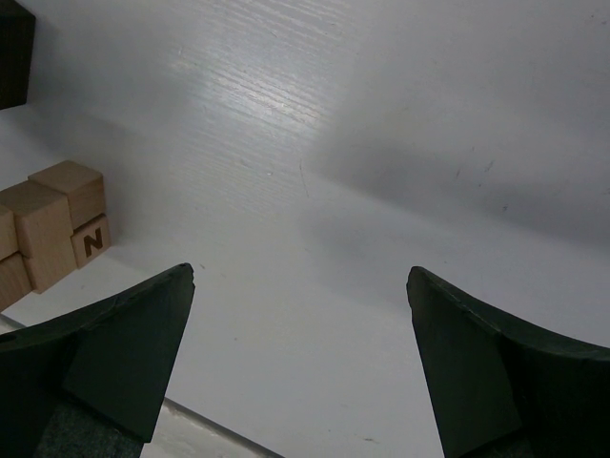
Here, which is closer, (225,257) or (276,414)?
(225,257)

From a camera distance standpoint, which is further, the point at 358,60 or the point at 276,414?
the point at 276,414

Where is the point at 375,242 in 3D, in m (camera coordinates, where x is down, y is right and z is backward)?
(0.009, 0.035, -0.209)

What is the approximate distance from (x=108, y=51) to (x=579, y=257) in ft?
0.864

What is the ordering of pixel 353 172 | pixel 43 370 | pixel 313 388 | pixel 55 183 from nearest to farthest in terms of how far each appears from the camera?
pixel 43 370 < pixel 353 172 < pixel 55 183 < pixel 313 388

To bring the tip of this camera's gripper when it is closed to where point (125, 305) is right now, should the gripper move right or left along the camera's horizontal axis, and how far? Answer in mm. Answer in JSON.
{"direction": "left", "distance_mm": 45}

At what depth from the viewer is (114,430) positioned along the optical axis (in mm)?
93

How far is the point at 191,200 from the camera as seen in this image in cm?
23.4

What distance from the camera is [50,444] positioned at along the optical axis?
0.073 metres

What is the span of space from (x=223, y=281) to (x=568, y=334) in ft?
0.692

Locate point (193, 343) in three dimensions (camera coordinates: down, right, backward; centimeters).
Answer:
(9.8, -9.9, -31.1)

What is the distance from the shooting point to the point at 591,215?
0.548ft

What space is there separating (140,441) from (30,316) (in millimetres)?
359

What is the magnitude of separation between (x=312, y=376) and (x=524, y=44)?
0.247 metres

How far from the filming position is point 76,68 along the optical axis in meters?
0.210

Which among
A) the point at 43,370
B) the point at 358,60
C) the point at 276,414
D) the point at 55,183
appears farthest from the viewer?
the point at 276,414

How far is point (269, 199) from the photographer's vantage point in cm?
21.6

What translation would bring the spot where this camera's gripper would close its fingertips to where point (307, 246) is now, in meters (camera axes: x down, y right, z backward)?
(-0.007, 0.002, -0.075)

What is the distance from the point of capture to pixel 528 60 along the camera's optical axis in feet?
0.477

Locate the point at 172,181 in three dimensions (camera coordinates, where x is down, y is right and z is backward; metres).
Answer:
(-0.028, -0.086, -0.231)

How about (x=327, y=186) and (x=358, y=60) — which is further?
(x=327, y=186)

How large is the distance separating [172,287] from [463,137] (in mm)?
137

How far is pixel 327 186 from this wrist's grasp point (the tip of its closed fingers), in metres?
0.066

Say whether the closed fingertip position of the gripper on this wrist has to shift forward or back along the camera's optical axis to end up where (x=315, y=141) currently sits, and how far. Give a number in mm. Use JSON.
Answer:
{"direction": "forward", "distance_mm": 40}

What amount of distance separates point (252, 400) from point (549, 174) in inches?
11.28

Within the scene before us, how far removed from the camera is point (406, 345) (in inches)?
9.45

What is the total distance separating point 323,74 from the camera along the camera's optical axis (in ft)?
0.564
